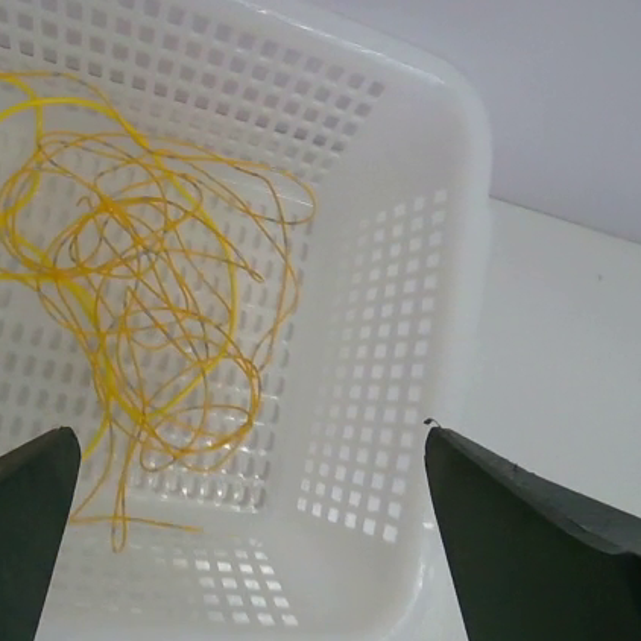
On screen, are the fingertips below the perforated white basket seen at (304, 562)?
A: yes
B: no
B: no
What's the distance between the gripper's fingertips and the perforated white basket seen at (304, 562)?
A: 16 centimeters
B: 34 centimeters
A: 16 centimeters
